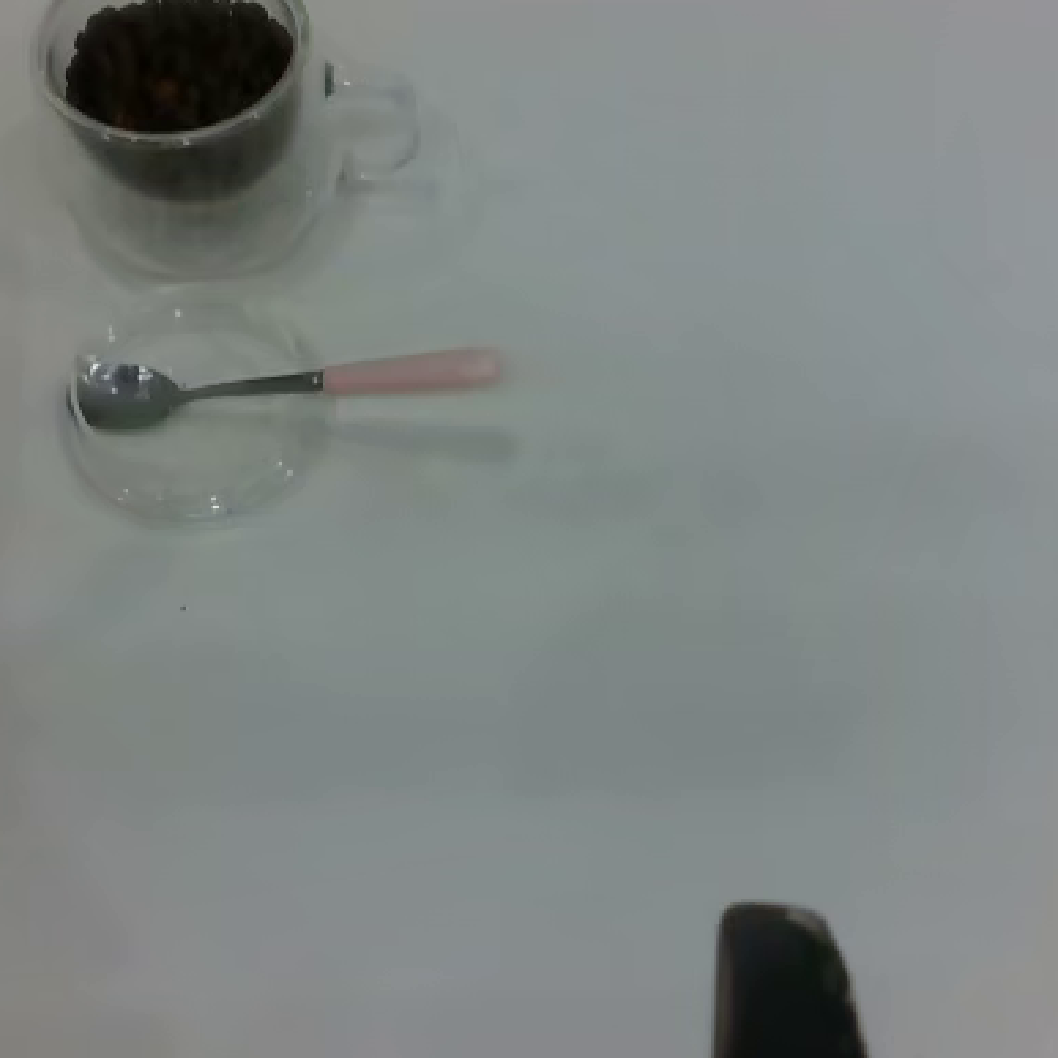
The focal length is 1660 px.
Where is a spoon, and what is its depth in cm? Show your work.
Position in the image: (113, 395)
Endpoints: (75, 396), (490, 383)
Span in pixels = √((490 - 75)² + (396 - 383)²) = 415 px
Real span ≈ 13.8 cm
Distance = focal length × real span / span in pixels = 1660 × 13.8 / 415 = 55.2 cm
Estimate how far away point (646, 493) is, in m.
0.535
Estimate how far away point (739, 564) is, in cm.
52.3
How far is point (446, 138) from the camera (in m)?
0.607
